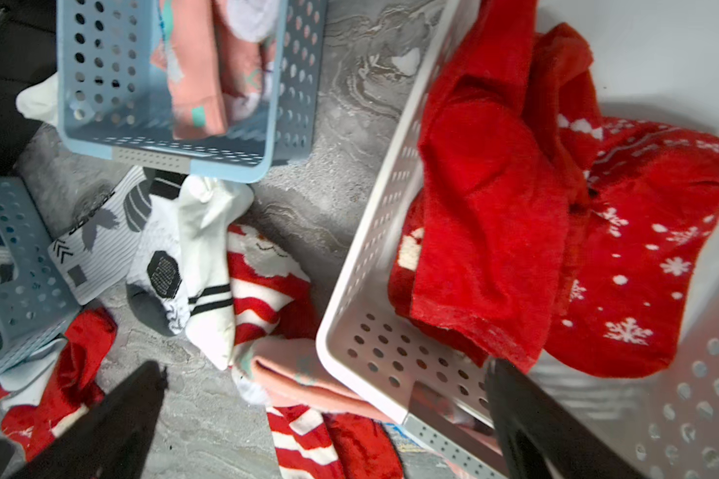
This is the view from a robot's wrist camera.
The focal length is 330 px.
**Relative to the gripper, how far over to the left or right is the snowflake-patterned red sock at pixel [661, 169]? I need it in centimetres.**
Right by 17.7cm

**how much left or right till im lined up with the white basket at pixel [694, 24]
I need it in centimetres.**
Right by 21.2cm

**how far is the white basket in front of gripper along the direction its pointing
I need it in centimetres.**
15.2cm

**How far into the scene is the snowflake-patterned red sock at pixel [661, 169], counting from the camera? I need it in centimetres.**
17.6cm

**How far vertically does the white basket sit from the gripper's forward line, in the gripper's own frame? I need it in centimetres.**
Up by 8.4cm

